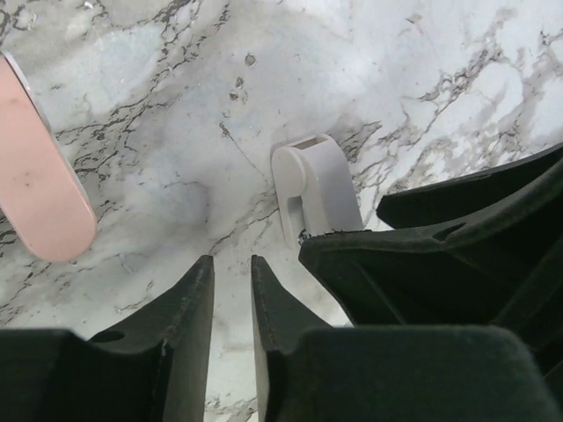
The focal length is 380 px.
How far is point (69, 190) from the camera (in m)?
0.117
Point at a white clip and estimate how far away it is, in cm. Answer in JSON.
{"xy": [318, 206], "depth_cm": 18.5}
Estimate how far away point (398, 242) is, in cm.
12.3
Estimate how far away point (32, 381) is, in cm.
3.1
